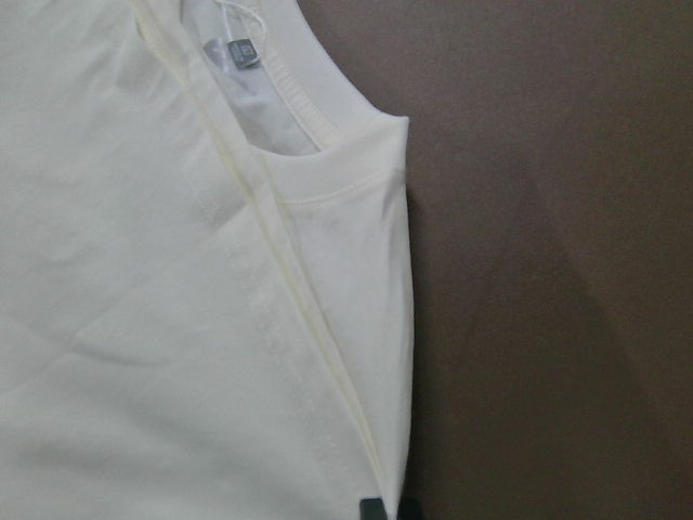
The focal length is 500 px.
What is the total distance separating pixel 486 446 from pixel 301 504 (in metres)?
0.08

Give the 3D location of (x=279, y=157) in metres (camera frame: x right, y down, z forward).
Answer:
(-0.030, -0.045, 0.225)

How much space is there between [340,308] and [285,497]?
76mm

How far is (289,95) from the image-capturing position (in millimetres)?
231

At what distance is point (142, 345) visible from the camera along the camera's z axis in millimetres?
231

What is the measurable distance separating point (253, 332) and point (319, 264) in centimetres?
4.2

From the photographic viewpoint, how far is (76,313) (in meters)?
0.24

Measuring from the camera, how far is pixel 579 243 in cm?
20.5

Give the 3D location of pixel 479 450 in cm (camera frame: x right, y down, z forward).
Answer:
(5.3, 7.8, 20.3)

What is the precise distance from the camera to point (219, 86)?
237mm

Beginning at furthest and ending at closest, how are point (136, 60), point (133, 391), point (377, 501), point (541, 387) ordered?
point (136, 60) > point (133, 391) > point (541, 387) > point (377, 501)

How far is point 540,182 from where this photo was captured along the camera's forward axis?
0.21m

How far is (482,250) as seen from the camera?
0.21m

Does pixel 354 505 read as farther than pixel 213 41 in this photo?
No

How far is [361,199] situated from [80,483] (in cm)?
18.2

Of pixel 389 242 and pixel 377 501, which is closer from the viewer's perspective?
pixel 377 501

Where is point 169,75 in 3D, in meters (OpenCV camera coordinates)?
(-0.086, -0.089, 0.242)

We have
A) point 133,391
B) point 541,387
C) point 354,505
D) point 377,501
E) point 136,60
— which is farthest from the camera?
point 136,60

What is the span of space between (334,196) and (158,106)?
10.1 centimetres

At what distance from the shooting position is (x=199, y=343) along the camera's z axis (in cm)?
22.4

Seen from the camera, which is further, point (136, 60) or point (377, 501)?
point (136, 60)

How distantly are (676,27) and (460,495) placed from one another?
212 millimetres

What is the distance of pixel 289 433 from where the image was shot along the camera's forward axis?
0.20 metres
